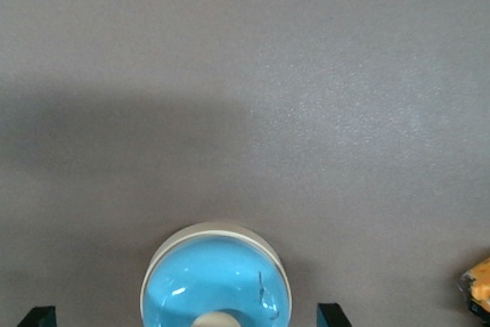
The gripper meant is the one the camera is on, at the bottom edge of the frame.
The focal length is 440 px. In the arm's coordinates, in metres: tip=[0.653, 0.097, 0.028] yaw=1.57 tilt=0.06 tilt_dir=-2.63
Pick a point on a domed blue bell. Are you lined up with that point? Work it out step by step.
Domed blue bell: pixel (213, 305)
Going straight down, the gripper lands at: (186, 312)
Error right in the picture ≈ 0.010 m
Error up in the picture ≈ 0.005 m
Picture right, in the arm's axes = (cos(yaw), sin(yaw)) = (cos(1.57), sin(1.57)) = (0.001, 1.000)
Picture up, in the arm's axes = (-sin(yaw), cos(yaw)) = (-1.000, 0.001)
Move = error right × picture right + error up × picture up = 0.010 × (0.001, 1.000) + 0.005 × (-1.000, 0.001) = (-0.005, 0.010) m
New position = tip + move = (0.653, 0.097) + (-0.005, 0.010) = (0.648, 0.107) m
Distance to move = √((-0.005)² + 0.010²) = 0.011 m
Lined up (within 0.02 m)? 0.011 < 0.02, so yes
